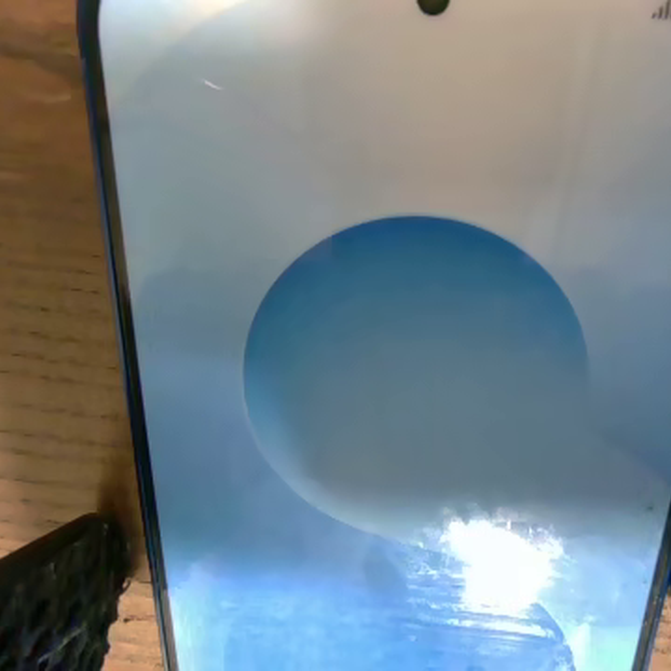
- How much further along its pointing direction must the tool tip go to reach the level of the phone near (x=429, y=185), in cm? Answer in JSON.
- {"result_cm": 0.5}
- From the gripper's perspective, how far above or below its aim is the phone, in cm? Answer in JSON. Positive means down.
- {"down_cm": -5.6}
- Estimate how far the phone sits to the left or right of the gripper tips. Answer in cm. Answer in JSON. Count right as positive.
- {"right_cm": 0.4}
